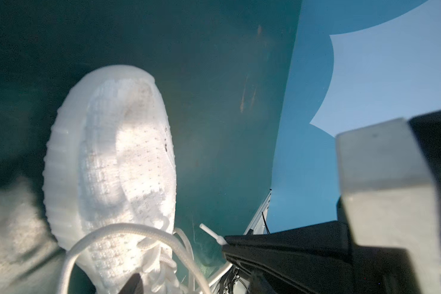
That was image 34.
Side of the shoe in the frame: left.
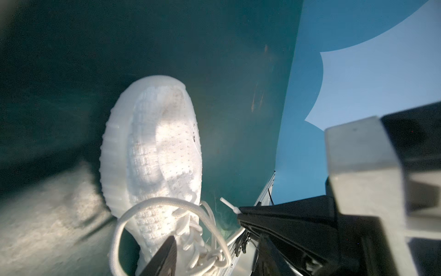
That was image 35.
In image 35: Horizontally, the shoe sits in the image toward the left.
